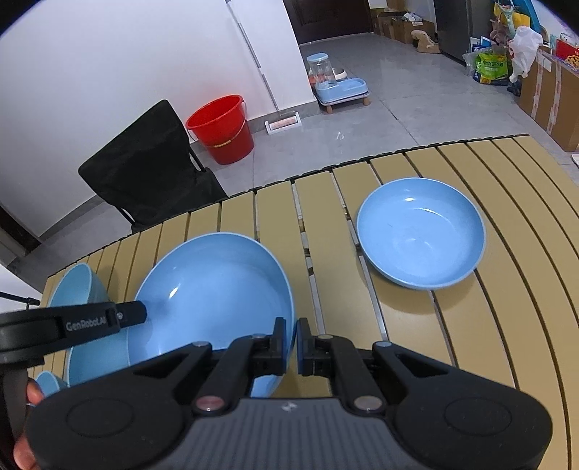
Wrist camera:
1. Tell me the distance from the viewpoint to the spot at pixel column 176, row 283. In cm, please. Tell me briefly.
Maybe 18.6cm.
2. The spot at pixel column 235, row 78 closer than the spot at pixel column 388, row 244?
no
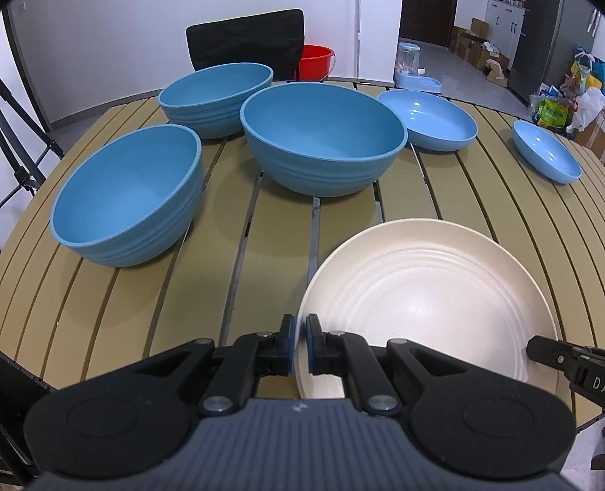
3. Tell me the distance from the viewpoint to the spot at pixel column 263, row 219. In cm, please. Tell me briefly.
Maybe 25.4cm.
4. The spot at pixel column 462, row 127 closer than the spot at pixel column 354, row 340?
no
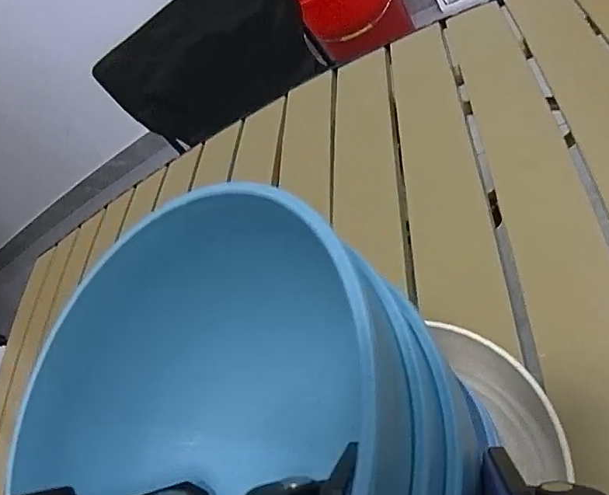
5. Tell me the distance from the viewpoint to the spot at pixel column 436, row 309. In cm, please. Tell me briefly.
Maybe 31.8cm.
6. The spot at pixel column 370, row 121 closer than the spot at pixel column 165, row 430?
no
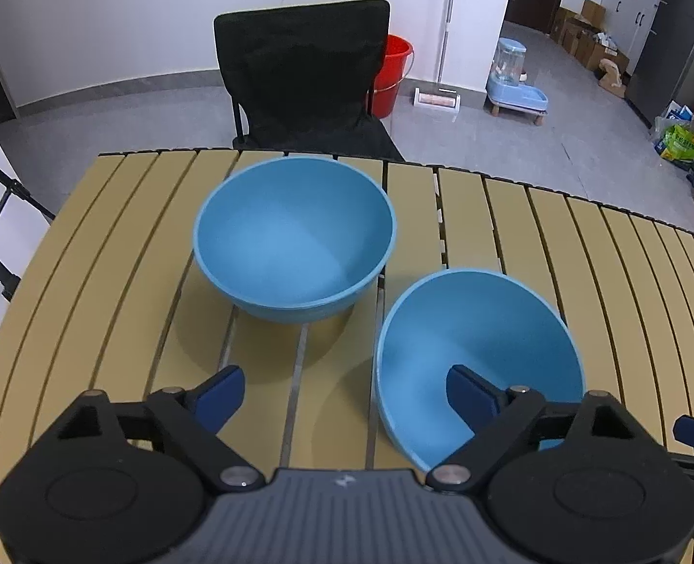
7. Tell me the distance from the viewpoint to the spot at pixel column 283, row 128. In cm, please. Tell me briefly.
Maybe 76.0cm.
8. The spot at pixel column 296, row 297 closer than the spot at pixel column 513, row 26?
yes
